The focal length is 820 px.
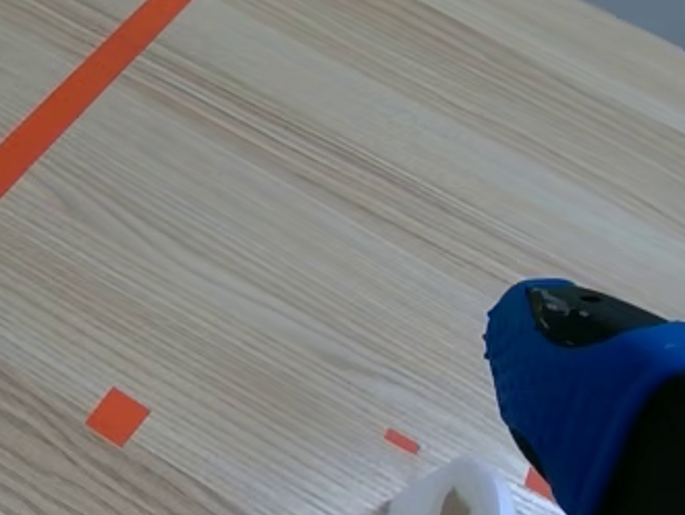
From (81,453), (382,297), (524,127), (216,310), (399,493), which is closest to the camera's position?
(81,453)

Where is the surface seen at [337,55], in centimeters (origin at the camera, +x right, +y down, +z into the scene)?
(-0.4, -11.4, 46.4)

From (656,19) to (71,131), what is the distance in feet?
4.30

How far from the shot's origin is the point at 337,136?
1.420 feet

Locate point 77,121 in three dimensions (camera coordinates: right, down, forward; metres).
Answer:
(-0.132, -0.068, 0.395)

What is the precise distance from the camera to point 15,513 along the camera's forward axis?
0.29 metres

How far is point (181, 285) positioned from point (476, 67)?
0.23 metres

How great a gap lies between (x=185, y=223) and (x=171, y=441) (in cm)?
10.7

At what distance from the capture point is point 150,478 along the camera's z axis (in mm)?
314

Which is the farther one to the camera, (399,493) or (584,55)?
(584,55)

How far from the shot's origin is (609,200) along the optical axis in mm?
457

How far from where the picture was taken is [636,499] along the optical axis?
94mm

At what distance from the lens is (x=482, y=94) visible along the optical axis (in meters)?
0.48

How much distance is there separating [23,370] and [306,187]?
16.4cm

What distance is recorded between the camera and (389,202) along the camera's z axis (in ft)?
1.37

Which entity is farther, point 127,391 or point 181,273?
point 181,273

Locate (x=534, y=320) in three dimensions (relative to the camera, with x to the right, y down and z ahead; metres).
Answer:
(0.024, 0.008, 0.107)

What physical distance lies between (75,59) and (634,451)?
38.5 centimetres

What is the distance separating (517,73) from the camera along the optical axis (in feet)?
1.61

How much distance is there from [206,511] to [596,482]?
24.3 centimetres

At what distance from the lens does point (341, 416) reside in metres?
0.35

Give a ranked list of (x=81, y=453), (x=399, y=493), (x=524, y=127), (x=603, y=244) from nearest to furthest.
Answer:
(x=81, y=453) → (x=399, y=493) → (x=603, y=244) → (x=524, y=127)

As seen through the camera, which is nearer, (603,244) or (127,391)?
(127,391)
